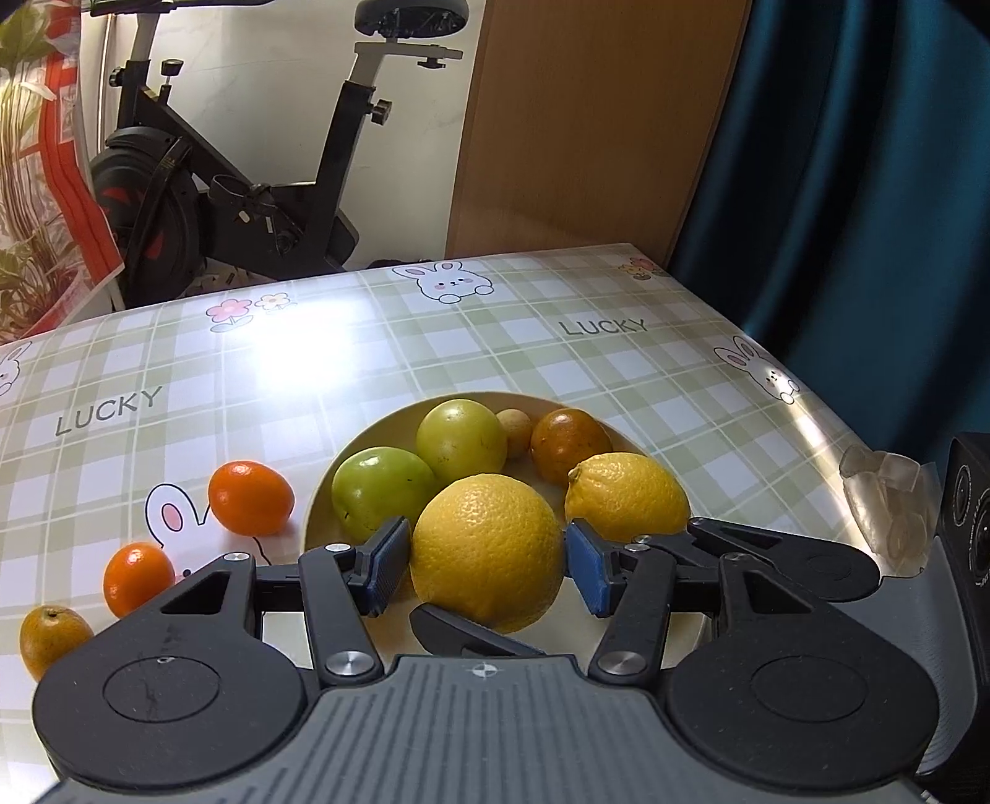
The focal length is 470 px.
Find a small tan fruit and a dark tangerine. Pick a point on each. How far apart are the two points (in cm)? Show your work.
Small tan fruit: pixel (515, 430), depth ≈ 25.1 cm
Dark tangerine: pixel (570, 446), depth ≈ 23.5 cm
Offset across the image ≈ 2.8 cm
Depth offset = 25.1 - 23.5 = 1.6 cm
Straight-line distance = sqrt(offset across the image^2 + depth offset^2) = sqrt(2.8^2 + 1.6^2) = 3.2 cm
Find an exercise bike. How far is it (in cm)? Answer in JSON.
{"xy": [248, 186], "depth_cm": 72.2}
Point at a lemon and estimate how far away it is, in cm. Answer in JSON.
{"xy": [625, 495], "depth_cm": 20.2}
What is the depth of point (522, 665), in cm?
6.2
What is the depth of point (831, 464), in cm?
31.0
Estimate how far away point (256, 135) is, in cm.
97.8
